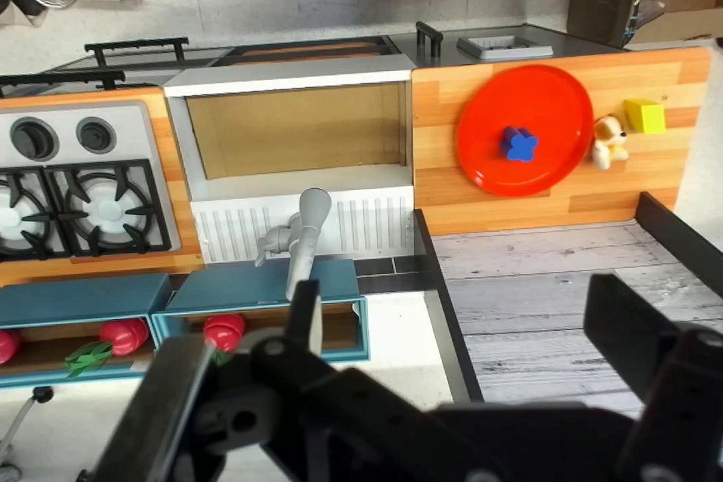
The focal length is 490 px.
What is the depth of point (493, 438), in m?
0.09
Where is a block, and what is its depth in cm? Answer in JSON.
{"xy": [645, 116], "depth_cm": 65.6}
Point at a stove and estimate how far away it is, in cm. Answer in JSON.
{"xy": [58, 134], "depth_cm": 66.3}
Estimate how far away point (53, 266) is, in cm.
75.9
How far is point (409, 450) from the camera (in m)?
0.08
